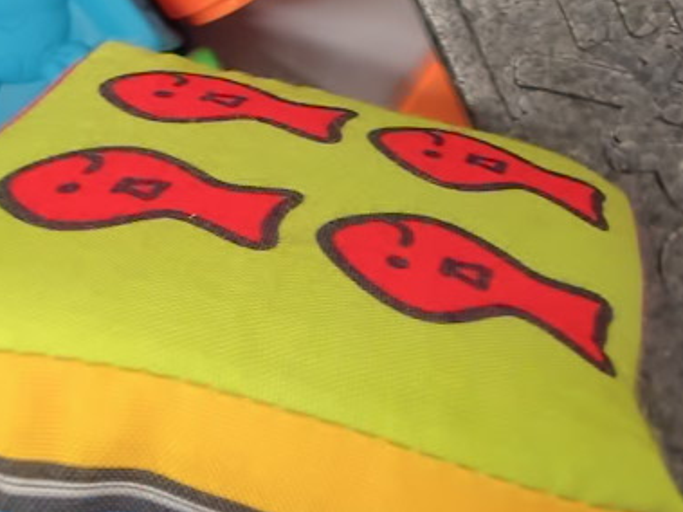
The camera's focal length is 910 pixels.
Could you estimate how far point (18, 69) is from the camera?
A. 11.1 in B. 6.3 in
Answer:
B
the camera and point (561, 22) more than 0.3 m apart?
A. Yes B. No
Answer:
B
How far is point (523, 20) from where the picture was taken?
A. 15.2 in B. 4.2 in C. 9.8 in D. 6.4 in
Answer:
D
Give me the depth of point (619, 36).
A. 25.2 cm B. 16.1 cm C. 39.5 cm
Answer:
B
